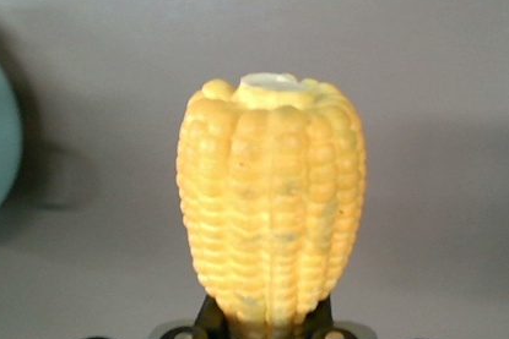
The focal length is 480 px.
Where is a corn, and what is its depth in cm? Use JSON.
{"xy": [270, 157], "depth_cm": 11.3}
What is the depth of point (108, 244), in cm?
50.7
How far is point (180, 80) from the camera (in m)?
0.46
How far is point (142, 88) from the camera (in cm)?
46.9
